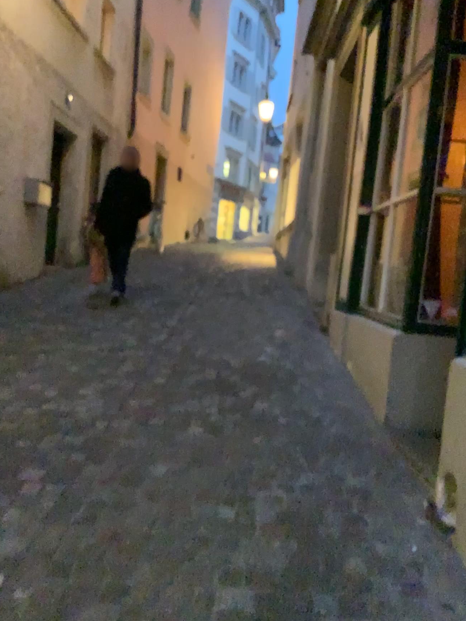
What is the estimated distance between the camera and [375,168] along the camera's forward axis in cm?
432

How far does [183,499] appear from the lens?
7.80 ft

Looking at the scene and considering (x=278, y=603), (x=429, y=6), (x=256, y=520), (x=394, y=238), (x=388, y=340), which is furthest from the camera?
(x=394, y=238)

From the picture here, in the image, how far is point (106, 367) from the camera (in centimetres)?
405

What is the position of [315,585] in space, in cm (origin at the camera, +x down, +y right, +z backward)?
(88, 27, -188)

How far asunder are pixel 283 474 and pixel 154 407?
3.37 ft

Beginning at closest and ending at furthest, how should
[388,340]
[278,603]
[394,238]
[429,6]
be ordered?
[278,603] < [388,340] < [429,6] < [394,238]

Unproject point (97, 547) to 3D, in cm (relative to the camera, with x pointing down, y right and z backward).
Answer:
(82, -47, -202)

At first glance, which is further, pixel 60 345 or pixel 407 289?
pixel 60 345

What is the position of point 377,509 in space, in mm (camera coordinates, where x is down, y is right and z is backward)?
(806, 585, -2360)

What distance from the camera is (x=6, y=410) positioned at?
3157mm

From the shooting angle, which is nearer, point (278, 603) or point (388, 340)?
point (278, 603)

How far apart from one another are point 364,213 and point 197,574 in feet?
10.4

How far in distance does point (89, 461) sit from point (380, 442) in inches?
58.5

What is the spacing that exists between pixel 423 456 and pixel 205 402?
4.28 feet

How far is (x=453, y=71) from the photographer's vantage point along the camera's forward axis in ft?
14.0

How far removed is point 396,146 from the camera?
13.7 ft

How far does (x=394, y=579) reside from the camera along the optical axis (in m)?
1.93

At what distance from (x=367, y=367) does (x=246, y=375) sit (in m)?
0.83

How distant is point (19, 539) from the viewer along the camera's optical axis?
205 cm

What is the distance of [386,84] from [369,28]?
65cm

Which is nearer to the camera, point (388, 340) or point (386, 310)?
point (388, 340)

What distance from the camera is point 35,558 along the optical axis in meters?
1.95
